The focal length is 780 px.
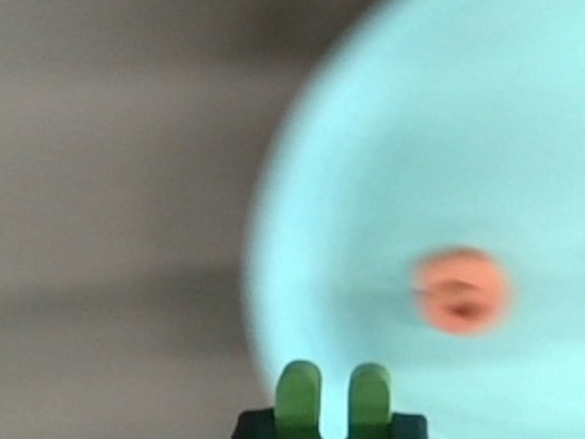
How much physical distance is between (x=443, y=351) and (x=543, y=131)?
0.240 feet

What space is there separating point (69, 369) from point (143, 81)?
0.094 meters

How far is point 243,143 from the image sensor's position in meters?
0.216

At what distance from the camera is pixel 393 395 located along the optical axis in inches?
9.30

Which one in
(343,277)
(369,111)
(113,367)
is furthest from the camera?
(113,367)

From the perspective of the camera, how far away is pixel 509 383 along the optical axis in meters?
0.237

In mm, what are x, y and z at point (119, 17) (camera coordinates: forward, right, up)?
(203, -44, 52)

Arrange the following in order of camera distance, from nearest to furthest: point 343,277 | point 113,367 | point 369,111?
point 369,111, point 343,277, point 113,367

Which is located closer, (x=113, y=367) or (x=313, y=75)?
(x=313, y=75)

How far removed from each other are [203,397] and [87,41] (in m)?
0.113

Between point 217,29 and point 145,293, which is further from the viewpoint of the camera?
point 145,293

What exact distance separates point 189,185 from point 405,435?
0.103 m

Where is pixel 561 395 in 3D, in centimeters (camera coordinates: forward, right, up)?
(23.8, 8.5, -5.5)

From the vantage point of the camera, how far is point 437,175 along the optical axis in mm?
211

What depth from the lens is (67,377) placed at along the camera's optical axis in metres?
0.248

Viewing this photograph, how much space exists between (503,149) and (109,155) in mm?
108

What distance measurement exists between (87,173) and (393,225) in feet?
0.281

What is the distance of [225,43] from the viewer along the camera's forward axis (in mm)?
205

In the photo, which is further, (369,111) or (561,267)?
(561,267)

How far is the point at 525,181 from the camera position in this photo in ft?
0.696

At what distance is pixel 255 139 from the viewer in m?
0.215

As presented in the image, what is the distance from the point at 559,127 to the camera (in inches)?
8.10

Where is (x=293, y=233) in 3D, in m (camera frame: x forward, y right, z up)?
(0.201, 0.001, -0.003)
